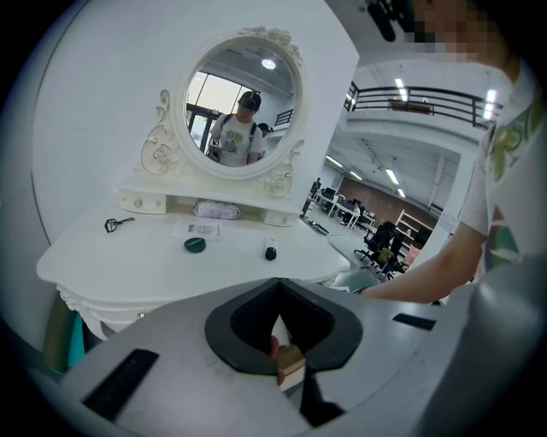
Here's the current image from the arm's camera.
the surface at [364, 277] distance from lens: 2191 millimeters
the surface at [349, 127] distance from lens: 2326 millimeters
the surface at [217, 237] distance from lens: 373 millimeters
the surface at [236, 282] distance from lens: 263 millimeters
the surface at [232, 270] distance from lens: 287 millimeters
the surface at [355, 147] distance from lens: 3153 millimeters
